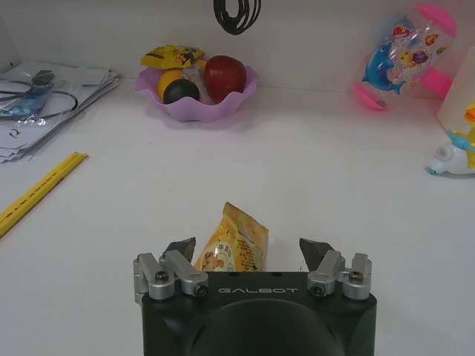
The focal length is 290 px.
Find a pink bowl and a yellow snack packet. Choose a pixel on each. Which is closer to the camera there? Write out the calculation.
Pink bowl: pixel (185, 109), depth ≈ 46.0 cm
Yellow snack packet: pixel (167, 57), depth ≈ 52.1 cm
Compare the depths: 46.0 < 52.1
Closer: pink bowl
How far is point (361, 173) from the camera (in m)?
0.403
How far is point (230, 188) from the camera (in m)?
0.373
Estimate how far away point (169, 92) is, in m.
0.476
